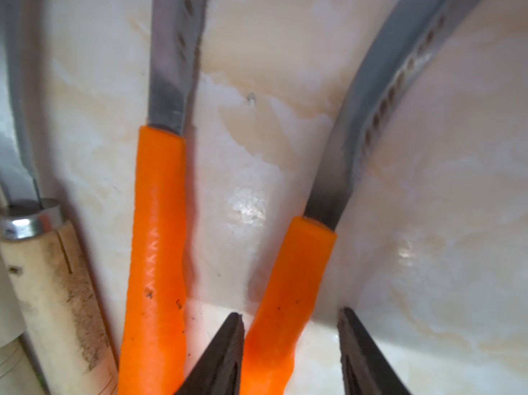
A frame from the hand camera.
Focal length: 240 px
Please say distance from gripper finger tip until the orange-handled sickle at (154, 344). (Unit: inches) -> 2.2in
